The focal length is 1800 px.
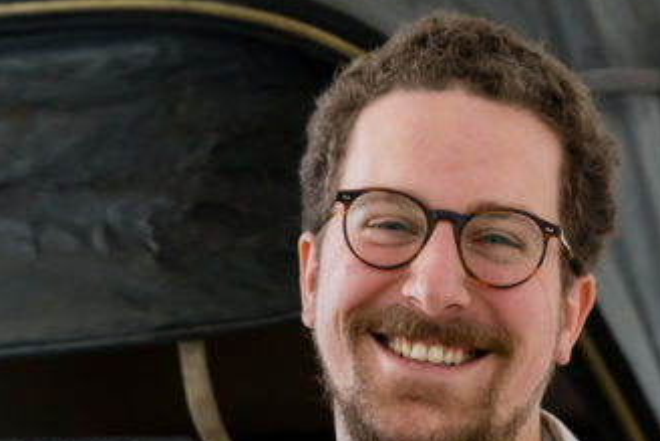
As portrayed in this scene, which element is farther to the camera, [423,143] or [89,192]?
[89,192]

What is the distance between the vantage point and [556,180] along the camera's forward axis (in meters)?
1.54

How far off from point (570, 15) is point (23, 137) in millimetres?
685

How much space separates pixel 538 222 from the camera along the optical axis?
1.48m

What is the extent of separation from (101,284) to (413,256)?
0.67 meters

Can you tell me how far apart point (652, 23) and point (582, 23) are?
0.68ft

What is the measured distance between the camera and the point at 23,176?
6.91 feet

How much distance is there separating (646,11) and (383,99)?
0.95 metres

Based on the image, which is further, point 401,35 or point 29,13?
point 29,13

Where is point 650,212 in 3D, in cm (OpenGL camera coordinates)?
(41, 1, -232)

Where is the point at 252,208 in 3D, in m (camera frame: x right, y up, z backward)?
(-0.09, 0.01, -2.01)

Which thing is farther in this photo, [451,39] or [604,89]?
[604,89]

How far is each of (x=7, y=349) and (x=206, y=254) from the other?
0.27 m

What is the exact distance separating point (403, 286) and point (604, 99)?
2.81ft

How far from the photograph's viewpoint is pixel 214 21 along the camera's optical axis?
191cm

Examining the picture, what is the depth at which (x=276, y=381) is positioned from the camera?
2.31 metres

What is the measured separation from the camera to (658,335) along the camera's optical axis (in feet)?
7.29

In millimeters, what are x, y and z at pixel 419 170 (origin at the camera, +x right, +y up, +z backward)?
(74, 41, -1485)

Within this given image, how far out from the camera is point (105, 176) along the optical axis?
2070mm

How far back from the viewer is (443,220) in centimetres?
146

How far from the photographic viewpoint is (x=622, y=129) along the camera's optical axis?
2269 millimetres
